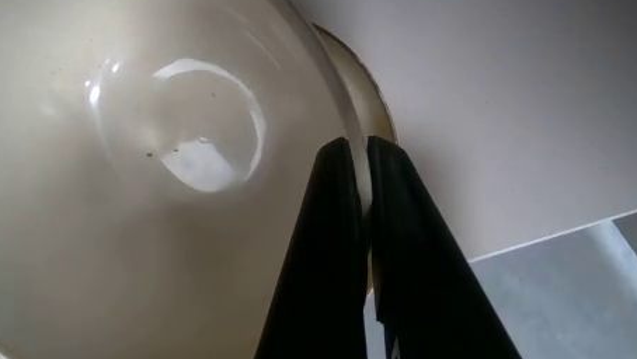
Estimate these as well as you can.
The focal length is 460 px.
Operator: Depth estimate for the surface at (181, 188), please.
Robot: Roughly 17.6 cm from the viewpoint.
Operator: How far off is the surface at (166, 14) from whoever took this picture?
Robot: Approximately 14.8 cm.
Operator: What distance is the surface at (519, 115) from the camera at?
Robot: About 16.6 cm.
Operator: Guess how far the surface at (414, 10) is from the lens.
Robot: It's about 17.1 cm away.
